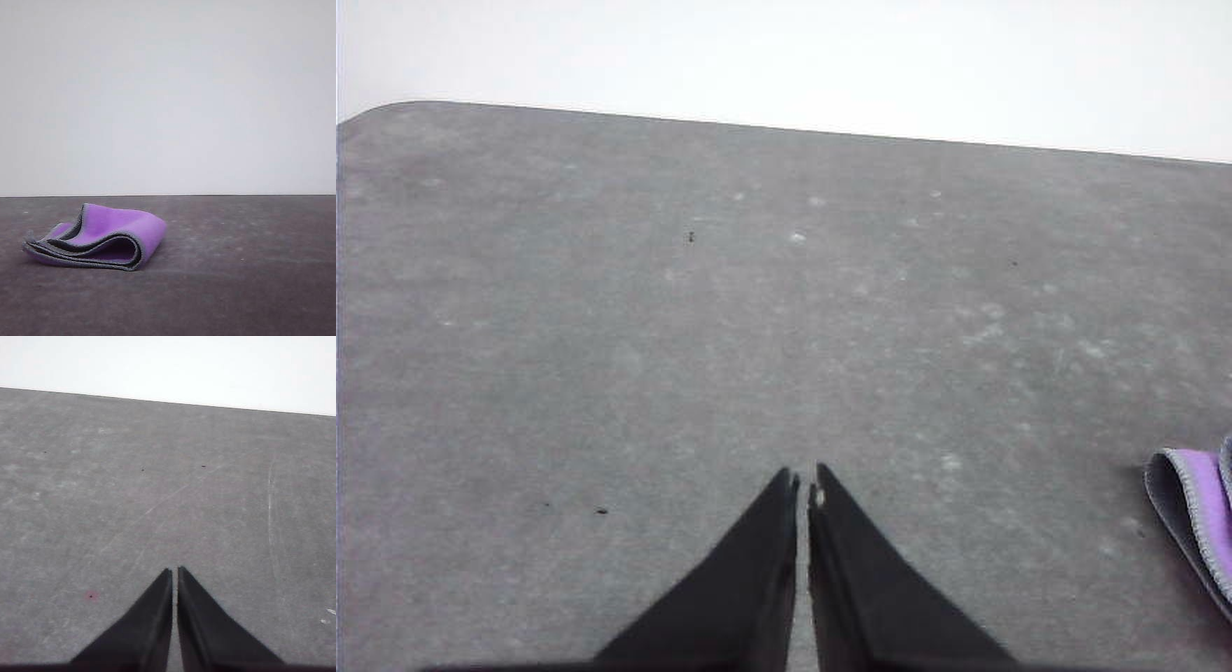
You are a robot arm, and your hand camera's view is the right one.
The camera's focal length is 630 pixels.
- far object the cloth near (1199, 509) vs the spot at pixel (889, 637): The cloth near (1199, 509)
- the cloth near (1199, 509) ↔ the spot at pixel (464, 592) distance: 27.5 cm
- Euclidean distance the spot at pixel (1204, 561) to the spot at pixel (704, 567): 23.4 cm
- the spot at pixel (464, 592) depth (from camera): 21.7 cm
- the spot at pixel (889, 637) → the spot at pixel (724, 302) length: 32.7 cm
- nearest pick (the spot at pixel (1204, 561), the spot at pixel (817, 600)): The spot at pixel (817, 600)
